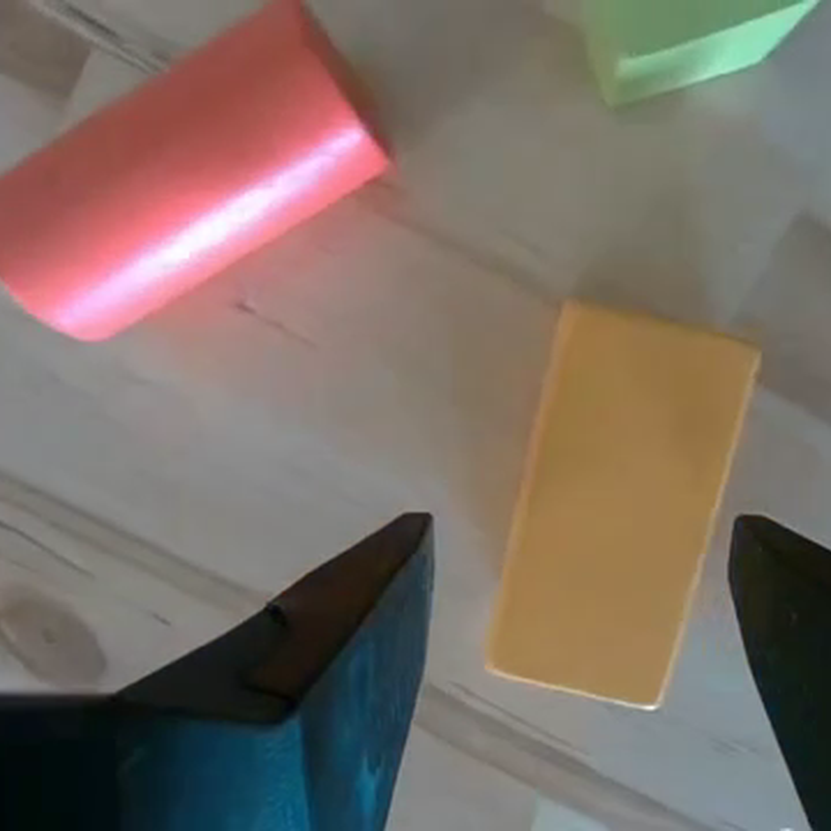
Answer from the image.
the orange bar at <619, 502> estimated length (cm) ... 6
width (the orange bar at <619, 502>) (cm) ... 3
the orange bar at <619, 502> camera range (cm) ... 12
